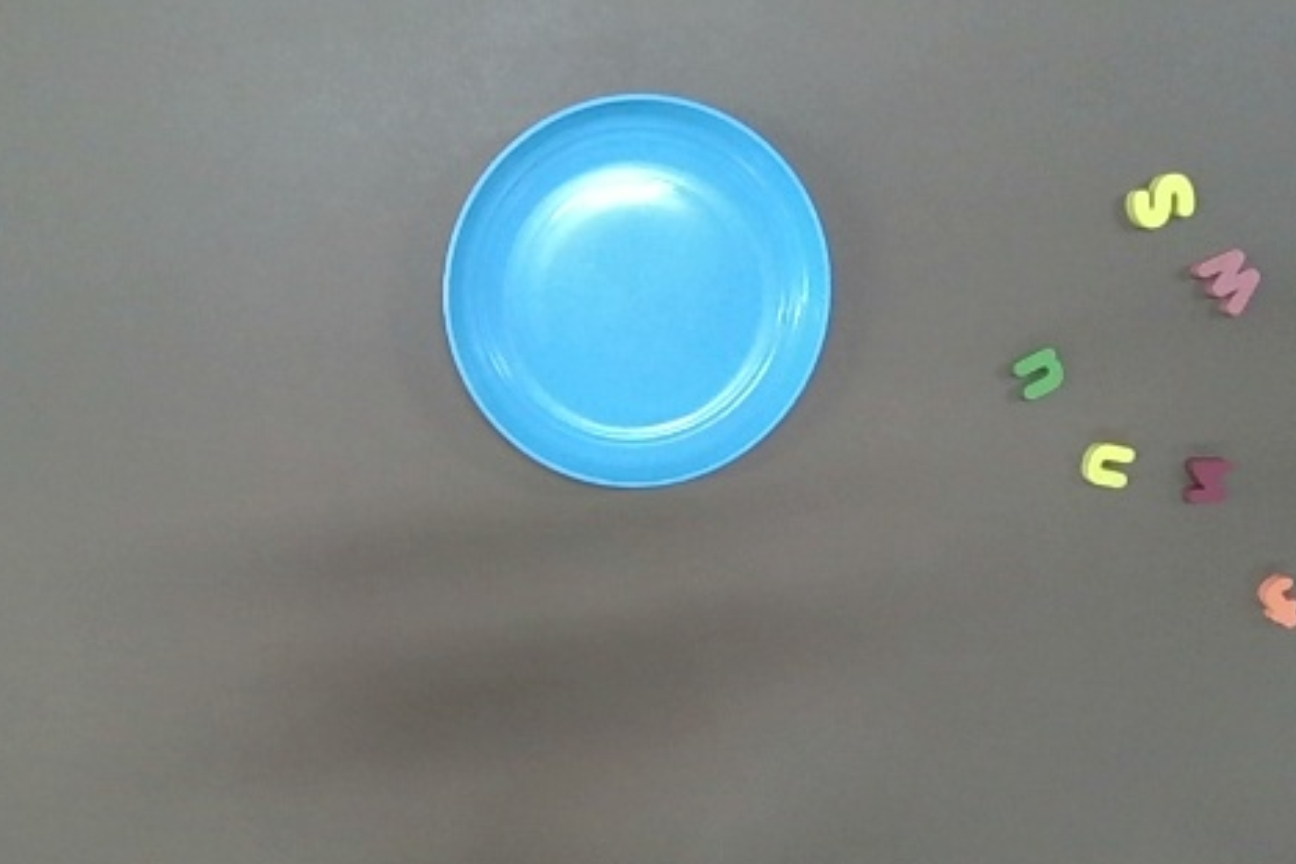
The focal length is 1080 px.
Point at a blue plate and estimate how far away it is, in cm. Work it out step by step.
Pixel: (641, 278)
Edges: (498, 429), (774, 153)
Size in pixels = √((774 − 498)² + (429 − 153)²) = 390 px
Real size ≈ 19.6 cm
Distance = focal length × real size / size in pixels = 1080 × 19.6 / 390 = 54.3 cm
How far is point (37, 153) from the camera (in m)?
0.547
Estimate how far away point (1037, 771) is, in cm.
63.6
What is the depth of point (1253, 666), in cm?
62.4
